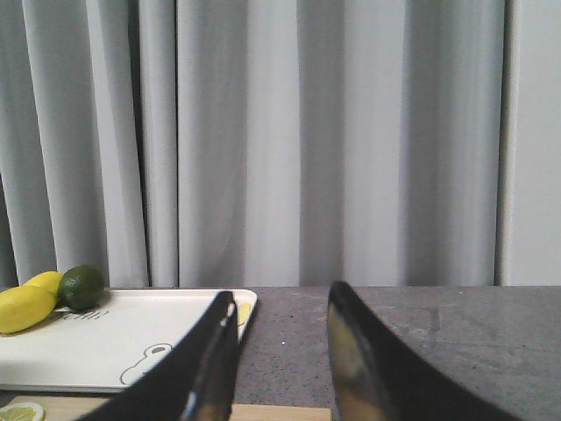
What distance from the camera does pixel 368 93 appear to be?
70.8 centimetres

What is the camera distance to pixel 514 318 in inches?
23.60

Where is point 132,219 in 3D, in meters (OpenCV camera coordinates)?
(-0.256, 0.034, 0.764)

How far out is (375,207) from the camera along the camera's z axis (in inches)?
29.15

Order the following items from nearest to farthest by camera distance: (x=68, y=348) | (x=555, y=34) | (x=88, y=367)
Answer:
1. (x=88, y=367)
2. (x=68, y=348)
3. (x=555, y=34)

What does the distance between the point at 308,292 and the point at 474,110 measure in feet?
1.302

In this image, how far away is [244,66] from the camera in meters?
0.733

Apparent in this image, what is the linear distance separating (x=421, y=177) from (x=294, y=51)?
0.294 metres

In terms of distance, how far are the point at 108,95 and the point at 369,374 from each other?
73.8 centimetres

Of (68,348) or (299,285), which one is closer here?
(68,348)

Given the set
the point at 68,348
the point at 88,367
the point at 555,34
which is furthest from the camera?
the point at 555,34

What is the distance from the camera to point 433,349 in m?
0.532

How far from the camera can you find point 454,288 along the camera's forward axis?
2.353ft

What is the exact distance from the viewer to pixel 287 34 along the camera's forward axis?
2.279ft

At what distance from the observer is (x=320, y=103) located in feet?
2.364

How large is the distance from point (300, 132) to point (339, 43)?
0.510 feet

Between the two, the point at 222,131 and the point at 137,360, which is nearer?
the point at 137,360

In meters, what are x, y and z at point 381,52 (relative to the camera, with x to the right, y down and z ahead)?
(0.166, -0.236, 0.691)

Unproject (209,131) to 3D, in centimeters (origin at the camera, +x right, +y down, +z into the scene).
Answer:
(-11.7, -12.0, 74.3)

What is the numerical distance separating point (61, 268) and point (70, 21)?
1.451ft

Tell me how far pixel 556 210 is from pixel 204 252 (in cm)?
58.3

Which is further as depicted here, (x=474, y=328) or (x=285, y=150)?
(x=285, y=150)

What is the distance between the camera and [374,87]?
70.4 cm
